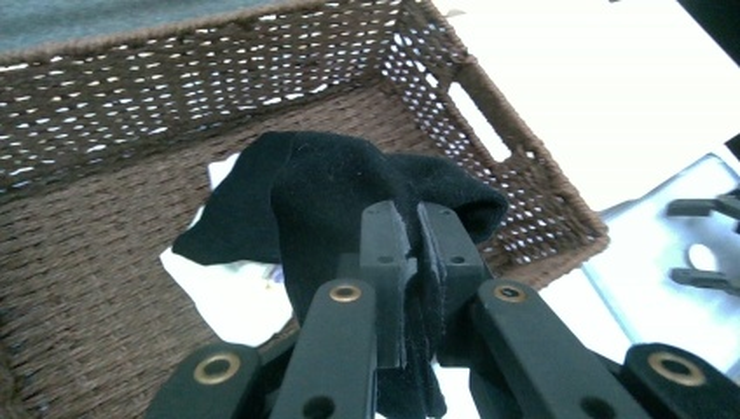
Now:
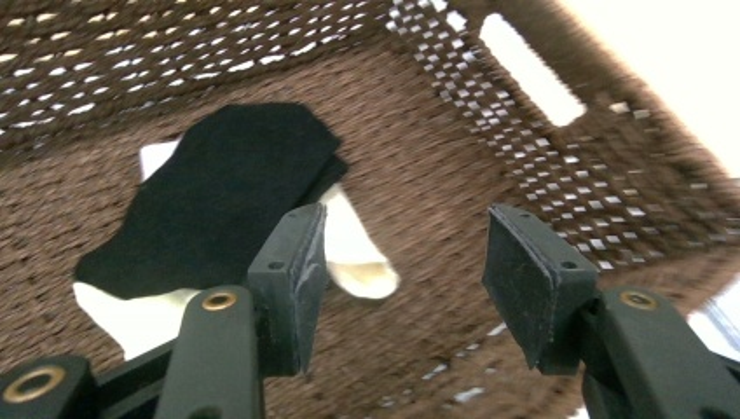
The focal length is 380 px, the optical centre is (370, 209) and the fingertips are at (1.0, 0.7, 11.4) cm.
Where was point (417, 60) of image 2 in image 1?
[404, 101]
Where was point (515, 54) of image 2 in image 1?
[470, 111]
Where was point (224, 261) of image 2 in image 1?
[271, 243]
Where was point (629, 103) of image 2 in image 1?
[534, 153]
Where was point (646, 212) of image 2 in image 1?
[547, 223]
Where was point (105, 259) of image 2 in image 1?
[193, 239]
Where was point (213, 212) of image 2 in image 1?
[263, 210]
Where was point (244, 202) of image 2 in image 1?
[285, 203]
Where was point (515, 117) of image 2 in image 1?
[470, 152]
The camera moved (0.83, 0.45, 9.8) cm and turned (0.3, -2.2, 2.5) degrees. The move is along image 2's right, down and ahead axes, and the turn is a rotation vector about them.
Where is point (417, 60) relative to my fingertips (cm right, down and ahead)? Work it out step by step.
Same point in image 1: (404, 101)
Lens distortion: small
Without the rotation = (404, 101) rotated by (-0.3, 2.2, -2.5) degrees = (414, 101)
Parallax in y = 101 - 60 = 41 px
Pixels from centre = 101 - 209 = -108 px
Depth = (focal length · move down - pixels from centre · move ahead) / parallax = (380 · 0.45 - (-108) · 9.8) / 41 = (171 - (-1058.4)) / 41 = 1229.4 / 41 = 30.0 cm
Right of the camera ≈ 3.8 cm
Down from the camera ≈ -11.9 cm
Offset = (right, down, depth) - fingertips = (3.8, -11.9, 30.0) - (1.0, 0.7, 11.4) = (2.8, -12.6, 18.6) cm
Between the fingers? no
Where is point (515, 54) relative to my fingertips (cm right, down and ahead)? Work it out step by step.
Same point in image 1: (470, 111)
Lens distortion: small
Without the rotation = (470, 111) rotated by (-0.3, 2.2, -2.5) degrees = (481, 107)
Parallax in y = 107 - 54 = 53 px
Pixels from centre = 107 - 209 = -102 px
Depth = (focal length · move down - pixels from centre · move ahead) / parallax = (380 · 0.45 - (-102) · 9.8) / 53 = (171 - (-999.6)) / 53 = 1170.6 / 53 = 22.1 cm
Right of the camera = (x - centre x) · depth / focal length = (515 - 370) · 22.1 / 380 = 8.4 cm
Down from the camera = (y - centre y) · depth / focal length = (54 - 209) · 22.1 / 380 = -9.0 cm
Offset = (right, down, depth) - fingertips = (8.4, -9.0, 22.1) - (1.0, 0.7, 11.4) = (7.4, -9.7, 10.7) cm
Between the fingers? no
